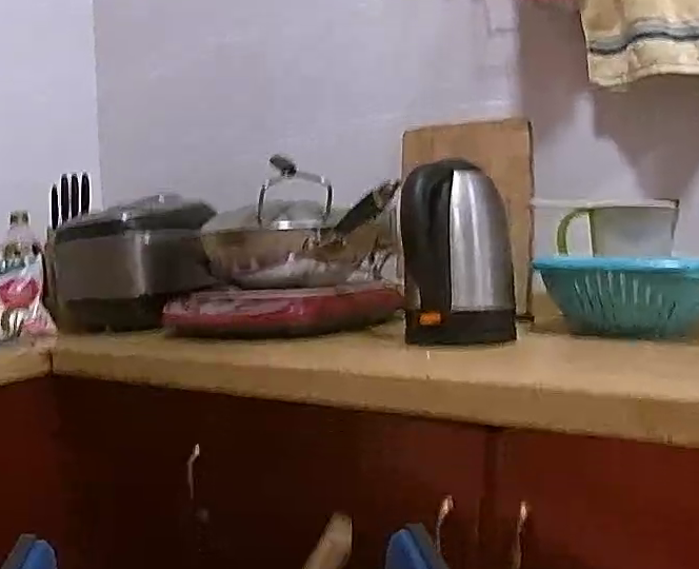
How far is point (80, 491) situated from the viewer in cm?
96.4

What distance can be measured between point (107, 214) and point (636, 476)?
0.948 metres

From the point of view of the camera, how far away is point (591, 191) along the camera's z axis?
3.515 ft

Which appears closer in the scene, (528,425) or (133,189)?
(528,425)

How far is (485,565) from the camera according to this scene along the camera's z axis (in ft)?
1.958

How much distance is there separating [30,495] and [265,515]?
17.73 inches

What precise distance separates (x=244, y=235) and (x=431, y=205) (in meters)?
0.332

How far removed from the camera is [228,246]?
99.9 centimetres

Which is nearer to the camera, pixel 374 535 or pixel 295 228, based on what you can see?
pixel 374 535

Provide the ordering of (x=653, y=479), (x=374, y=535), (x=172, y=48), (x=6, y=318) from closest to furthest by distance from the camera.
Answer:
(x=653, y=479), (x=374, y=535), (x=6, y=318), (x=172, y=48)

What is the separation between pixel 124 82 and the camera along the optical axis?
1.669 metres

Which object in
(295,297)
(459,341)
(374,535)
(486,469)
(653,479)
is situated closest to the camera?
(653,479)

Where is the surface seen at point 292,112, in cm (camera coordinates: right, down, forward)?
(-11.5, -38.1, 139.1)

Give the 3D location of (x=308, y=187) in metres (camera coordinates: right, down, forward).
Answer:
(-0.057, -0.144, 0.950)

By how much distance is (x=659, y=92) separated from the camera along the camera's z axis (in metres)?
0.988

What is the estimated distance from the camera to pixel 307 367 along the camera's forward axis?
27.69 inches

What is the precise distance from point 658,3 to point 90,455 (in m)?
1.168

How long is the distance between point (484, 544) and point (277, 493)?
0.262 meters

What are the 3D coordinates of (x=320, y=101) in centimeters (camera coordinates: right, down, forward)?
(-5.1, -39.2, 135.0)

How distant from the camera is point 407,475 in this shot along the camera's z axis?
64.0 cm

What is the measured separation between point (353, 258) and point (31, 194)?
99.7 centimetres

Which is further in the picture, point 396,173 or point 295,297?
point 396,173

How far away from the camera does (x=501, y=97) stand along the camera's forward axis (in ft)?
3.757
